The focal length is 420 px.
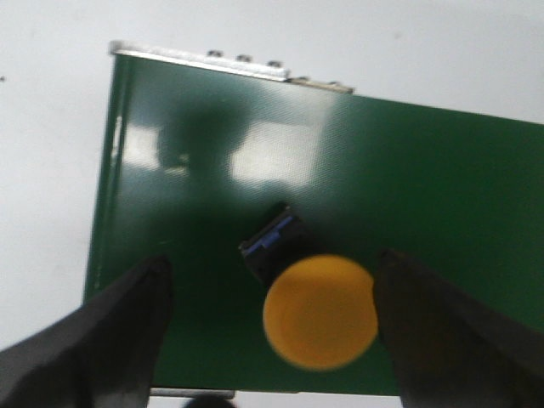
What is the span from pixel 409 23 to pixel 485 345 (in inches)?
9.16

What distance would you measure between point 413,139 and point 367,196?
0.116 feet

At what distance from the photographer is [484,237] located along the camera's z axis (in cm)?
21.6

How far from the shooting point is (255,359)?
0.206 meters

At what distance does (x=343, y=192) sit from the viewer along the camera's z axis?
0.667ft

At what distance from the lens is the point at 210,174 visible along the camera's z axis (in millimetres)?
194

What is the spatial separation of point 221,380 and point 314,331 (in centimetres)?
7.8

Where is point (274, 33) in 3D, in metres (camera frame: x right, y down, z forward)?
(0.001, -0.090, 0.248)

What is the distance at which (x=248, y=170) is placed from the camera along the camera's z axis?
0.196 meters

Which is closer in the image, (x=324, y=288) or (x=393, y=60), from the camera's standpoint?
(x=324, y=288)

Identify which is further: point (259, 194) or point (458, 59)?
point (458, 59)

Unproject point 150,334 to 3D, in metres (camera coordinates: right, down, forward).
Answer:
(-0.031, 0.038, 0.105)

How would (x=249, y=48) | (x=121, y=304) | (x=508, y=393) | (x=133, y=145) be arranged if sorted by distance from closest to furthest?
(x=508, y=393) → (x=121, y=304) → (x=133, y=145) → (x=249, y=48)

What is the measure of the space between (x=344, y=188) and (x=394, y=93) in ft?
0.307

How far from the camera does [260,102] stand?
19.3 centimetres

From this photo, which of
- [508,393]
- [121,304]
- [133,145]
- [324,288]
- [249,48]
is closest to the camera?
[508,393]

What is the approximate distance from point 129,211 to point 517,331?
0.525 ft

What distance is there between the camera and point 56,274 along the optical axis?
0.253 metres

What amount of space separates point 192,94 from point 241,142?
3.1 centimetres

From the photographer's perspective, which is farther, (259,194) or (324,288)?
(259,194)

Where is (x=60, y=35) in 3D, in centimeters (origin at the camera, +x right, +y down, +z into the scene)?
(-12.1, -8.5, 23.9)

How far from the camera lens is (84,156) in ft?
0.813

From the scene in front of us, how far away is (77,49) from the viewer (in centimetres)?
24.1
